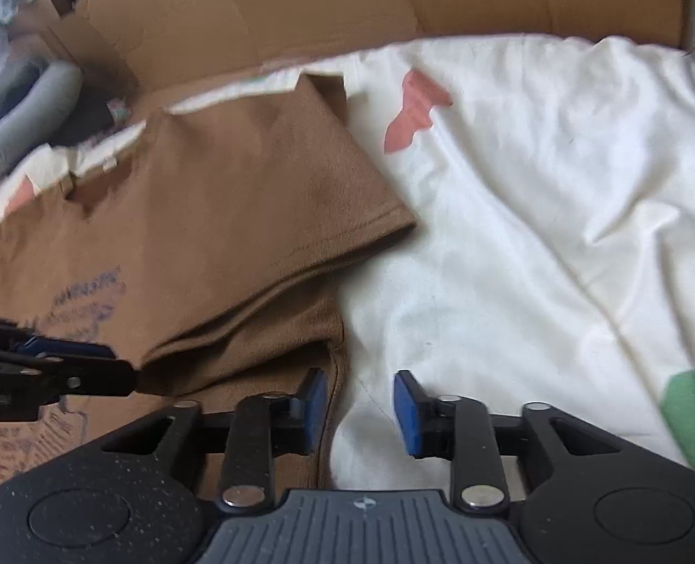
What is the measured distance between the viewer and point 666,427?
101 millimetres

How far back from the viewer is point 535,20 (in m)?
0.24

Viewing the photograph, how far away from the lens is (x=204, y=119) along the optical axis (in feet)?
1.12

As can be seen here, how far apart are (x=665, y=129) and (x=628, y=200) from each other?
0.05m

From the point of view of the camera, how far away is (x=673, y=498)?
0.04m

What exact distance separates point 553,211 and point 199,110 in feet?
1.08

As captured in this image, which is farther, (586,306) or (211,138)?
(211,138)

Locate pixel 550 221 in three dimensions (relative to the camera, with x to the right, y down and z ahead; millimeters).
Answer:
(98, -29, 178)

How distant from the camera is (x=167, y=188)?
12.13 inches

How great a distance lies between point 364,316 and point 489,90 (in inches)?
6.55

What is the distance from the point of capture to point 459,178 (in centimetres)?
20.3

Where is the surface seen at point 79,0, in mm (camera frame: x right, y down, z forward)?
(-412, -418, 396)

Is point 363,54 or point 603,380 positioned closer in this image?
point 603,380

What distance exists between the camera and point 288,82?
13.33 inches

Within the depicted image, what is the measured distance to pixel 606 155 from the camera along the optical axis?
0.17m

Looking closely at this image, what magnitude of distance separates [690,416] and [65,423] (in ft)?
1.16

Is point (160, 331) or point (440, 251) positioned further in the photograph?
point (160, 331)
